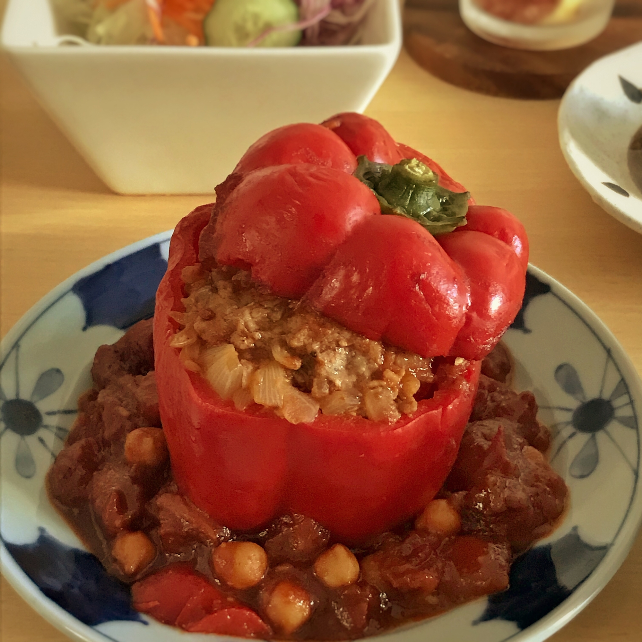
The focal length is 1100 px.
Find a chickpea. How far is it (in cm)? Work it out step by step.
Location: (239, 563)
Opposite edges: (212, 558), (266, 568)
Apparent size = √((266 − 212)² + (568 − 558)²) = 55 px
Physical size ≈ 1.4 cm
Depth = focal length × physical size ÷ apparent size = 1100 × 1.4 ÷ 55 = 28.0 cm
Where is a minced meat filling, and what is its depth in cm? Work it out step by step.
Location: (289, 353)
Opposite edges: (175, 313), (416, 402)
Apparent size = √((416 − 175)² + (402 − 313)²) = 257 px
Physical size ≈ 6.1 cm
Depth = focal length × physical size ÷ apparent size = 1100 × 6.1 ÷ 257 = 26.1 cm
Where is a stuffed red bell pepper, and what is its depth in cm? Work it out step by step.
Location: (327, 329)
Opposite edges: (250, 528), (398, 146)
Apparent size = √((398 − 250)² + (528 − 146)²) = 410 px
Physical size ≈ 9.8 cm
Depth = focal length × physical size ÷ apparent size = 1100 × 9.8 ÷ 410 = 26.3 cm
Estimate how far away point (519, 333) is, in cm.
32.9
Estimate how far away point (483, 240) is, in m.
0.26
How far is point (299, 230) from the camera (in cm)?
24.9
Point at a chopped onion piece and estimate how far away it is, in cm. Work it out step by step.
Location: (222, 369)
Opposite edges: (216, 346), (230, 396)
Apparent size = √((230 − 216)² + (396 − 346)²) = 52 px
Physical size ≈ 1.2 cm
Depth = focal length × physical size ÷ apparent size = 1100 × 1.2 ÷ 52 = 25.4 cm
